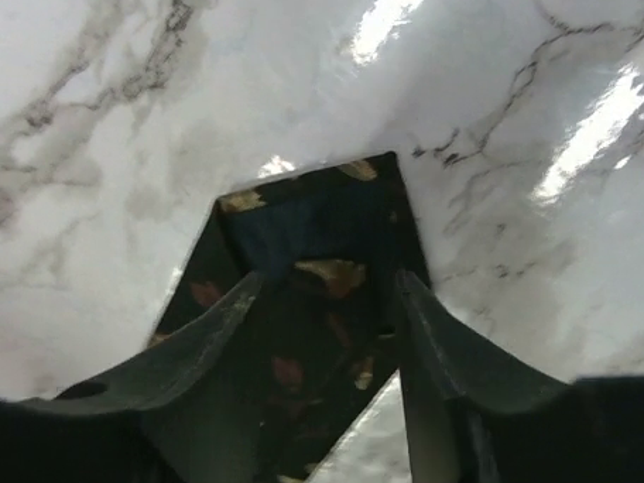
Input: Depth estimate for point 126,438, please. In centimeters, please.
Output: 6.3 centimetres.
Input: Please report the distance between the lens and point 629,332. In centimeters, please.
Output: 17.2 centimetres.
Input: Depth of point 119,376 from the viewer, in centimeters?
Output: 8.5 centimetres.
